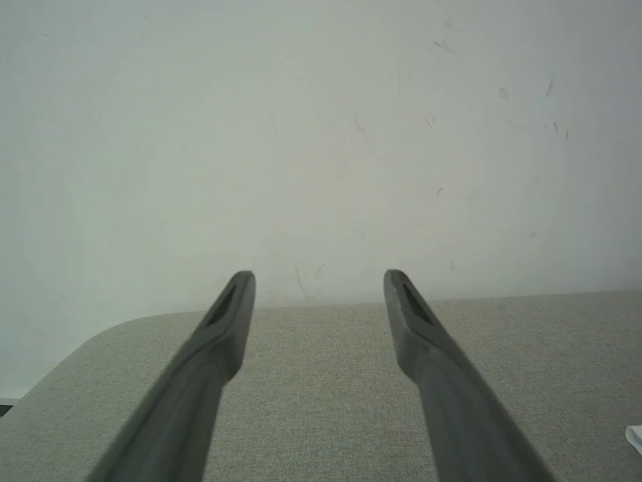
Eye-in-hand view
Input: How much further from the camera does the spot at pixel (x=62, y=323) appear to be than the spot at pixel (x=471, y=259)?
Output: 11.0 centimetres
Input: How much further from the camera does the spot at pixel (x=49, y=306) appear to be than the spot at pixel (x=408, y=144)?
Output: 16.3 centimetres
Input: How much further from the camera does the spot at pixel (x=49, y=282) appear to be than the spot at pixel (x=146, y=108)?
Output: 13.4 centimetres
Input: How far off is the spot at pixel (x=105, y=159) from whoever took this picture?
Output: 50.7 centimetres
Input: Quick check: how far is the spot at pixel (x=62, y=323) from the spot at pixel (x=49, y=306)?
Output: 3.9 centimetres
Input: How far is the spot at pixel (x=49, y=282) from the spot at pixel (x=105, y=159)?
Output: 27.8 centimetres
